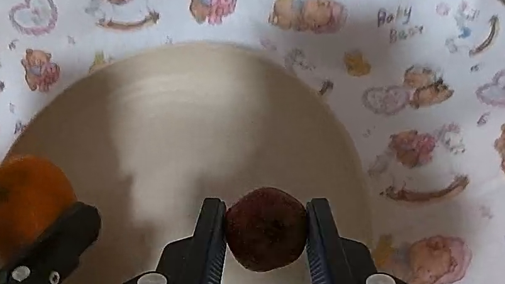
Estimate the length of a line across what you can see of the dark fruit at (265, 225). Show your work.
Actual size ≈ 2.6 cm
Endpoints: (256, 188), (276, 269)
Apparent size = sqrt((276 - 256)^2 + (269 - 188)^2) = 83 px
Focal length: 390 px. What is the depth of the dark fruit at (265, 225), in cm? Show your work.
Distance from the camera = focal length * actual size / apparent size = 390 * 2.6 / 83 = 12.2 cm
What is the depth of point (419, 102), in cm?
20.7
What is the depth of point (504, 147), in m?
0.168
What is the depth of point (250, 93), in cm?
18.5
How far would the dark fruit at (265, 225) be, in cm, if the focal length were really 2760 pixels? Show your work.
Distance from the camera = focal length * actual size / apparent size = 2760 * 2.6 / 83 = 86.5 cm
